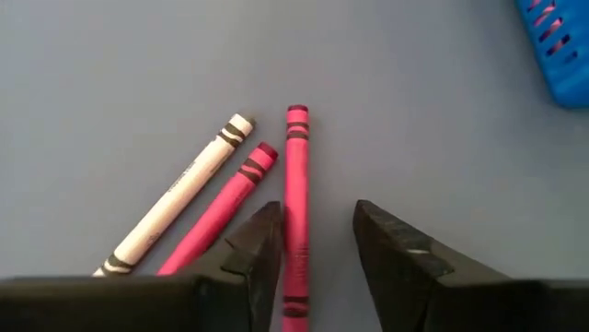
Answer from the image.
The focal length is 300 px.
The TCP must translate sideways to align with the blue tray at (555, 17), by 8.7 cm to the right.
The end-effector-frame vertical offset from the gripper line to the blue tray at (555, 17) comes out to 6.8 cm up.
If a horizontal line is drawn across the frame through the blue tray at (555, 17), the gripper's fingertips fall below it.
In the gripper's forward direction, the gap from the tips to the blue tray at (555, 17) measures 2.6 cm.
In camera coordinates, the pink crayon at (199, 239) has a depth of 10.2 cm.
